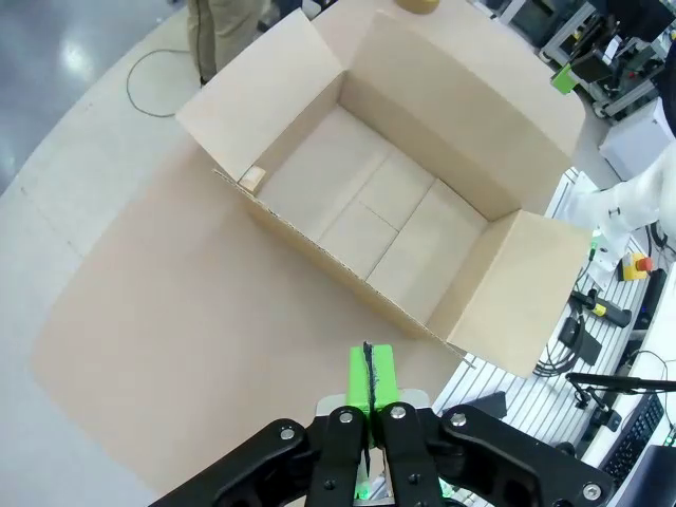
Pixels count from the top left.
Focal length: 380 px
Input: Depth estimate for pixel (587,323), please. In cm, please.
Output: 68.2 cm
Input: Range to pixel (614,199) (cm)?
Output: 58.9 cm
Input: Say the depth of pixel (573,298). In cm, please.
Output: 66.4 cm
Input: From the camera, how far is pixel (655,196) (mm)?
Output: 487 mm
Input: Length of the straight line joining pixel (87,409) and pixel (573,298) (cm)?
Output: 91.5 cm
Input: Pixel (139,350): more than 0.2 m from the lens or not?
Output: yep
